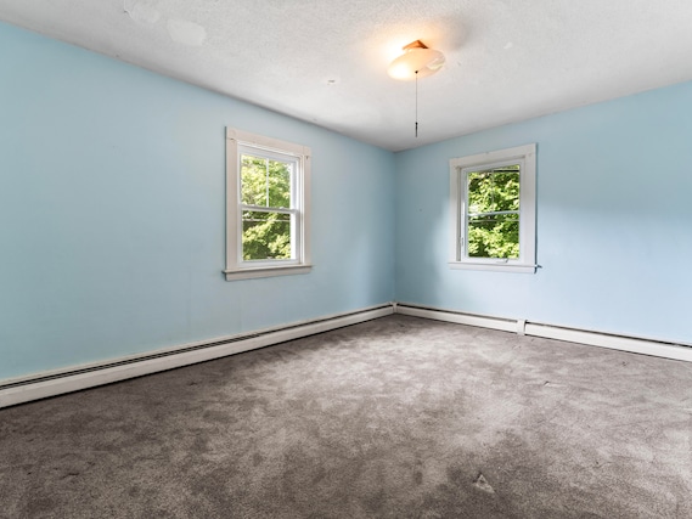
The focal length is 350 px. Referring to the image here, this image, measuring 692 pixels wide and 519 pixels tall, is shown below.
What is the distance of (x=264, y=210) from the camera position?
12.5 feet

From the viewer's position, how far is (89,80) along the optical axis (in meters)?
2.64

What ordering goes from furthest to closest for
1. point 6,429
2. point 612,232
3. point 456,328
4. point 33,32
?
point 456,328
point 612,232
point 33,32
point 6,429

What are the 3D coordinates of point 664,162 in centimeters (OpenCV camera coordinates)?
(301, -92, 328)

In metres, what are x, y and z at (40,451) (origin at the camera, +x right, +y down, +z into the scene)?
(-1.57, 0.99, 1.80)

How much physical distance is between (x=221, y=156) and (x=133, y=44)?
3.54 ft

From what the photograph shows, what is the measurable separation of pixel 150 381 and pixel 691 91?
5.32 metres

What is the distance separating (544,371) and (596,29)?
2608 millimetres

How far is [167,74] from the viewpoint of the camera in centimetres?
302

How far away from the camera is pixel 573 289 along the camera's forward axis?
3.83 m

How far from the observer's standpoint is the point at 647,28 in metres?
2.41

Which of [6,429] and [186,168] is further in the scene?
[186,168]

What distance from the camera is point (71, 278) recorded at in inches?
101

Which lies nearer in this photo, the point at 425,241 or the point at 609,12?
the point at 609,12

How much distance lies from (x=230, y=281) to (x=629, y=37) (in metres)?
3.82

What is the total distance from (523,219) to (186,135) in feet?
12.4

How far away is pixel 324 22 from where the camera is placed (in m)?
2.34

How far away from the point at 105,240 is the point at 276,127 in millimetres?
2083

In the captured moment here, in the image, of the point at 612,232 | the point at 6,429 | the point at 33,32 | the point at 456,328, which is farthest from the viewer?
the point at 456,328

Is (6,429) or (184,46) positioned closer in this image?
(6,429)

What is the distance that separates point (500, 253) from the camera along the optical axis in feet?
14.8

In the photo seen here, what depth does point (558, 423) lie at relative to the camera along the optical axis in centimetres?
210

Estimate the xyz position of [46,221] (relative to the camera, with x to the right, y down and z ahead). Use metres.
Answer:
(-2.12, -0.27, 2.47)
